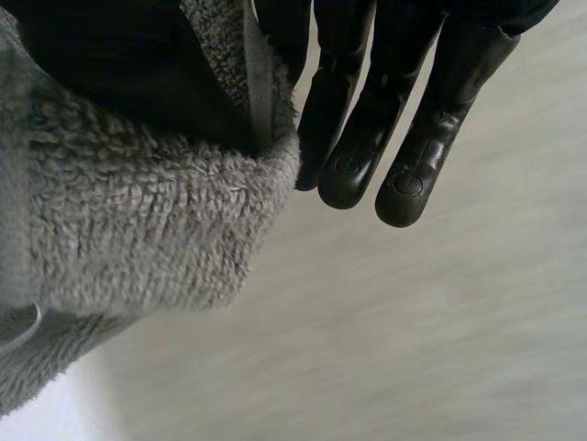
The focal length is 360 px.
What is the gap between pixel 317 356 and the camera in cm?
58.0

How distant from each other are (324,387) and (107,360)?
34.8 cm

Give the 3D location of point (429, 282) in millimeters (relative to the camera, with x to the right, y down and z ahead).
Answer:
(220, 102, 569)

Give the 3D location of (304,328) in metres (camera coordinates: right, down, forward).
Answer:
(0.022, 0.178, 0.580)

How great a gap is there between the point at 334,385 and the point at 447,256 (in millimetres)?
273

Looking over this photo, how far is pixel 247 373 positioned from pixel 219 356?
0.053 metres

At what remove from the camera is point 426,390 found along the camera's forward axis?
574 millimetres

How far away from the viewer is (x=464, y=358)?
1.870 ft

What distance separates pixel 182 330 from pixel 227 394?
5.02 inches

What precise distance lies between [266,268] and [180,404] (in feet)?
0.882

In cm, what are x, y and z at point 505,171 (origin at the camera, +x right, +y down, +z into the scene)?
(33.3, -7.1, 55.4)

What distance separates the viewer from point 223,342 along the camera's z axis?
1.926 feet

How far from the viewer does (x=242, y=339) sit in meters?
0.586

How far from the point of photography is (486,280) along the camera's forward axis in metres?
0.564

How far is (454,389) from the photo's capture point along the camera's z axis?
1.877 ft

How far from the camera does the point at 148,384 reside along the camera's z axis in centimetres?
59.4

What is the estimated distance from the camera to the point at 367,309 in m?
0.575

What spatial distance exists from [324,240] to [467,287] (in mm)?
237
